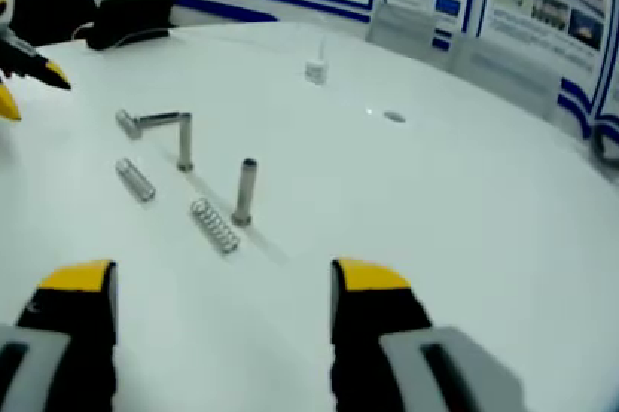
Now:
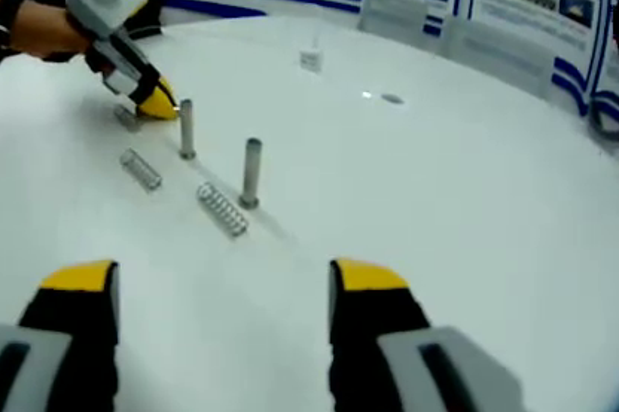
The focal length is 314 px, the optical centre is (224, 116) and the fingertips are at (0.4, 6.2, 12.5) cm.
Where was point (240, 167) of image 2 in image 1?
[235, 185]
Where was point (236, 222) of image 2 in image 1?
[228, 239]
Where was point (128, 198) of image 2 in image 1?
[123, 208]
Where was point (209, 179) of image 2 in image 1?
[204, 194]
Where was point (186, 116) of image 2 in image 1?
[185, 129]
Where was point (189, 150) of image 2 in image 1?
[187, 162]
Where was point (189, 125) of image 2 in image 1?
[188, 138]
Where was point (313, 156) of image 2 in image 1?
[310, 174]
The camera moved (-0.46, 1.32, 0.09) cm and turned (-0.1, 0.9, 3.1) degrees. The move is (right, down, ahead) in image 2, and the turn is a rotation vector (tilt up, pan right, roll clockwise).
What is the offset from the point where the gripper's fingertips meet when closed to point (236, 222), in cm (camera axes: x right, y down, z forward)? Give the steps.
In image 1: (228, 239)
Lens distortion: too large to triangulate
Estimated depth: about 21.7 cm
Right of the camera: about 0.9 cm
Down from the camera: about 7.6 cm
Offset = (right, down, depth) - fingertips = (0.9, 7.6, 21.7) - (0.4, 6.2, 12.5) = (0.5, 1.4, 9.2) cm
Between the fingers? no
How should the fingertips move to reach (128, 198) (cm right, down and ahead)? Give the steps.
In image 1: (123, 208)
Lens distortion: too large to triangulate
Estimated depth: about 24.4 cm
Right of the camera: about -7.9 cm
Down from the camera: about 6.8 cm
Offset = (right, down, depth) - fingertips = (-7.9, 6.8, 24.4) - (0.4, 6.2, 12.5) = (-8.3, 0.6, 11.9) cm
Between the fingers? no
